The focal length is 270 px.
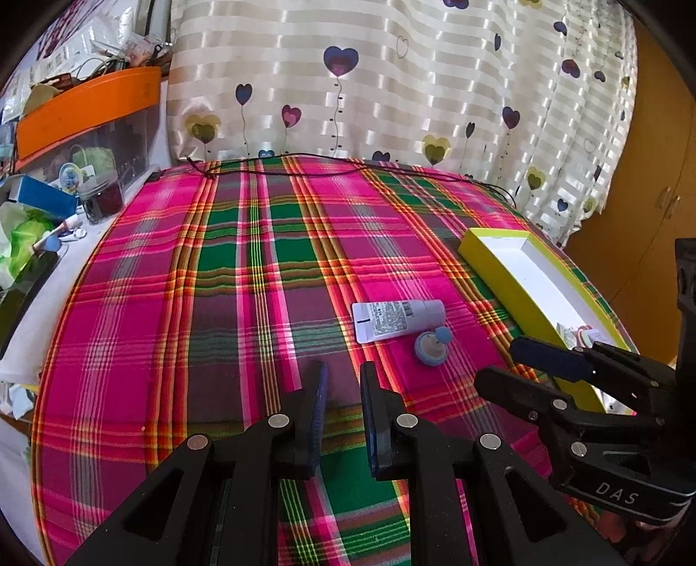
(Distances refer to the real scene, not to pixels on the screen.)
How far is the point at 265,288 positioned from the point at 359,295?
7.9 centimetres

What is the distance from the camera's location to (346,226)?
300 millimetres

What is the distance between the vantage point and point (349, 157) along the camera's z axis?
512 millimetres

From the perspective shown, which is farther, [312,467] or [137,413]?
[137,413]

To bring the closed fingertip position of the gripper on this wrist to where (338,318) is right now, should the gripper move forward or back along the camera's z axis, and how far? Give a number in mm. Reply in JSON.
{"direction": "forward", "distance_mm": 76}

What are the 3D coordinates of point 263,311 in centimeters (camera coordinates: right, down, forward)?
(-6.4, 0.9, 19.9)

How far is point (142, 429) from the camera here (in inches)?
4.60

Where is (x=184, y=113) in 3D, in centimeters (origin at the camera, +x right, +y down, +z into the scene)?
(-28.2, -32.3, 31.8)

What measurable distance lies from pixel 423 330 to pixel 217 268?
18.3cm

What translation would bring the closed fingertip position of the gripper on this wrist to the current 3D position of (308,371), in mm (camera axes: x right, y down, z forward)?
(-25, 12, 41)

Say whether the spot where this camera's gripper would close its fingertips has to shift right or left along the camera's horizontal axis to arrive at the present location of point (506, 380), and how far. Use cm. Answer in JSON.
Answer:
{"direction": "right", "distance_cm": 7.8}

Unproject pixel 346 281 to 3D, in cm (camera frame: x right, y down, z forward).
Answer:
(0.0, -1.6, 23.6)

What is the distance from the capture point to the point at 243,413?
143 millimetres

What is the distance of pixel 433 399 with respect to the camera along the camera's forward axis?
6.62 inches

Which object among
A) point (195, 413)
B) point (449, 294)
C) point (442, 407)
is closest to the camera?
point (195, 413)

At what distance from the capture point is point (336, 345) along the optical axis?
0.189 metres

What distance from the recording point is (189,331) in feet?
0.569

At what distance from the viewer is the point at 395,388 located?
0.171 meters

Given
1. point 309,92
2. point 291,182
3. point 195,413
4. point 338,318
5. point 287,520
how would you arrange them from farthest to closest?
1. point 309,92
2. point 291,182
3. point 338,318
4. point 195,413
5. point 287,520

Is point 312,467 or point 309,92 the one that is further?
point 309,92

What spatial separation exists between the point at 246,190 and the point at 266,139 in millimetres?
208

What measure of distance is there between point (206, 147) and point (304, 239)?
35.3 centimetres

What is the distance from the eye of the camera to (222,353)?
0.551ft

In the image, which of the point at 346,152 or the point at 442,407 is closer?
the point at 442,407

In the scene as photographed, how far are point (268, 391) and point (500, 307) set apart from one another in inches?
9.23

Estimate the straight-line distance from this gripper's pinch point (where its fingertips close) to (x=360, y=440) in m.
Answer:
0.051

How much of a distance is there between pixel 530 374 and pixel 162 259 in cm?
36.2
